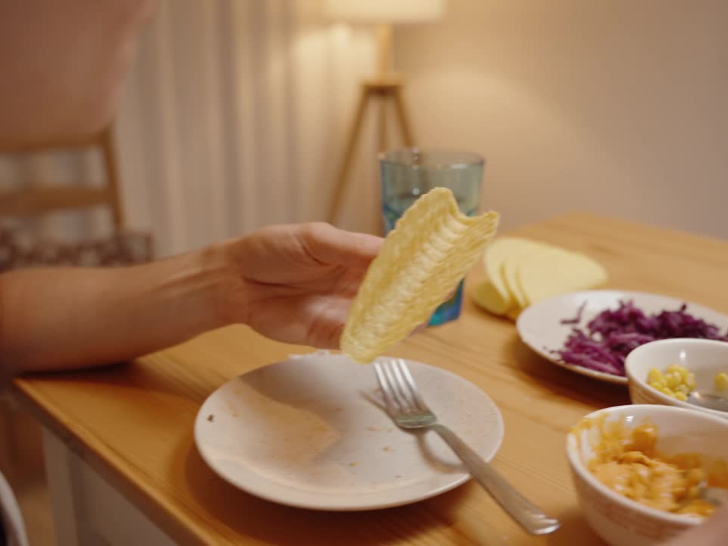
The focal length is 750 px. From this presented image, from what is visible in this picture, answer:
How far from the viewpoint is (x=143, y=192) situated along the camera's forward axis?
124 inches

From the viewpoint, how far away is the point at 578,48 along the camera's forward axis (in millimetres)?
3264

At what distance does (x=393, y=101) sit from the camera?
3.81 metres

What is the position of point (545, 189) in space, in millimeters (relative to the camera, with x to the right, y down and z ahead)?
(866, -400, 3580)

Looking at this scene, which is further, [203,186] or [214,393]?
[203,186]

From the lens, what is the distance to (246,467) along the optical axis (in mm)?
678

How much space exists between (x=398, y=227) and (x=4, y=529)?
1.54ft

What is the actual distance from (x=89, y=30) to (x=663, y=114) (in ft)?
9.43

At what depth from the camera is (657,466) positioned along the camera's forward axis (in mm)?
609

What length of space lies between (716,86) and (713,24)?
0.23 meters

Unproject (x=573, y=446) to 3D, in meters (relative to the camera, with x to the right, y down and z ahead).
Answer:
(0.17, 0.14, 0.60)

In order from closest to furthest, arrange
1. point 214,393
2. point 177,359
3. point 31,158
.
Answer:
point 214,393
point 177,359
point 31,158

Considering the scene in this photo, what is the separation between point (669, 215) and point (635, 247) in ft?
6.15

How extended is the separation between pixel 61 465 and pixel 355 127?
2.80 meters

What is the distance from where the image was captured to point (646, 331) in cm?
97

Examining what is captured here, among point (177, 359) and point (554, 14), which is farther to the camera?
point (554, 14)

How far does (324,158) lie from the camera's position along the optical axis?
148 inches

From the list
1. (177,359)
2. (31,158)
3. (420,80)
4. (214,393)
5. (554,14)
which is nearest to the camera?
(214,393)

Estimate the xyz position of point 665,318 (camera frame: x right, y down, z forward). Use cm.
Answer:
(39, 6, 97)

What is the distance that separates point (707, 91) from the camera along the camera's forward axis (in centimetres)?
291

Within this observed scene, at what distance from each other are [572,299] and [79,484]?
686mm

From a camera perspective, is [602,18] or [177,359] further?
[602,18]

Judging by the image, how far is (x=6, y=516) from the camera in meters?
0.70
